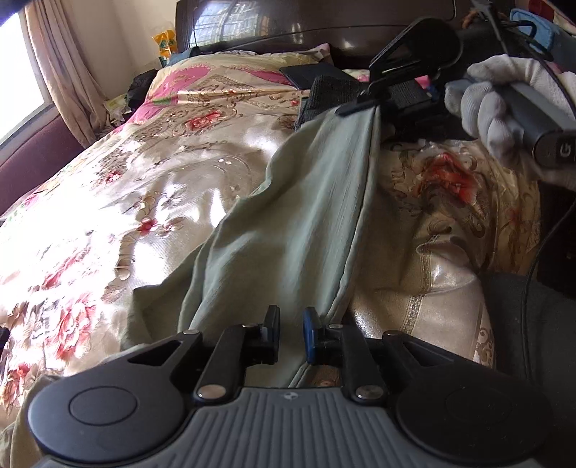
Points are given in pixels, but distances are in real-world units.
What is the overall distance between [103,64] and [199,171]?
84.80 inches

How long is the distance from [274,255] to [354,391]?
13.2 centimetres

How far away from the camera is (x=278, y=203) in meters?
0.216

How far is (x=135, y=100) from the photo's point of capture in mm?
1145

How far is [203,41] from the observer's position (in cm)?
98.5

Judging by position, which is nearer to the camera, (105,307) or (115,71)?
(105,307)

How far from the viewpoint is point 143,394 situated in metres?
0.053

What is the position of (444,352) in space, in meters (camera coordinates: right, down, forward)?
(0.050, 0.033, 0.073)

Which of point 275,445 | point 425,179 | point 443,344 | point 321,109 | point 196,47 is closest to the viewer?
point 275,445

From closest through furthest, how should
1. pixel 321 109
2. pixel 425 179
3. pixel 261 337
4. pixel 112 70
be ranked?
pixel 261 337 < pixel 425 179 < pixel 321 109 < pixel 112 70

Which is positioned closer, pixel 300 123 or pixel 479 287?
pixel 479 287

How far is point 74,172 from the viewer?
2.104 feet

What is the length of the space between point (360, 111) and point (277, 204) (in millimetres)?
114

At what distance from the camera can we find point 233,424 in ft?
0.158

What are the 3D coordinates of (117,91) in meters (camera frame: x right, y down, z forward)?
(-1.399, -1.285, 1.548)

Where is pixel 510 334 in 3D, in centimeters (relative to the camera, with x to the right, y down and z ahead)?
(14.0, 5.3, 12.2)

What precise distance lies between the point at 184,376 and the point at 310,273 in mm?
110

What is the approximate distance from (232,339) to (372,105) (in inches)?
8.63

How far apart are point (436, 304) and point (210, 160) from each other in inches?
14.65

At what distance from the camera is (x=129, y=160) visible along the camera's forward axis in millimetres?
540

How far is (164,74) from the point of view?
3.226ft

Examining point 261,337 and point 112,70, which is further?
point 112,70

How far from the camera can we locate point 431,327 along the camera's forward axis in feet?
0.464
